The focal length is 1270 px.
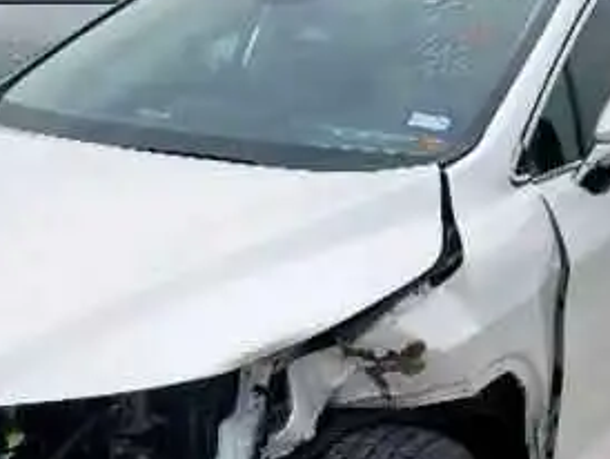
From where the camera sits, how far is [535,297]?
2.76m

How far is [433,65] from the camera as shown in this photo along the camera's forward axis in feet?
10.2

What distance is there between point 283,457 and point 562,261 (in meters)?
0.86

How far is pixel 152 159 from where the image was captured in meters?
2.88

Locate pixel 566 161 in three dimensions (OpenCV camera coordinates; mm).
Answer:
(603, -154, 3038)

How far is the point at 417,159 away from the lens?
9.20 ft

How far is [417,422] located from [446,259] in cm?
38

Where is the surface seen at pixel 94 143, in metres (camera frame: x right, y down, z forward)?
(-0.50, -0.20, 3.03)

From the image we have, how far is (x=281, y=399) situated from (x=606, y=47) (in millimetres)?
1516

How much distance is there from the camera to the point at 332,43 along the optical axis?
3.27 meters

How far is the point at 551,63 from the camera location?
3061 millimetres

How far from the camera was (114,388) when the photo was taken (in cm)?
203

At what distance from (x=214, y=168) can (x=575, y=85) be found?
0.93 m

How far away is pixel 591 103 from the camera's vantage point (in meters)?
3.21

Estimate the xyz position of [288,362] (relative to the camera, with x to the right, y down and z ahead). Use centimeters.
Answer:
(-3, 24, 227)

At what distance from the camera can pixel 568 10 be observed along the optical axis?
3212mm
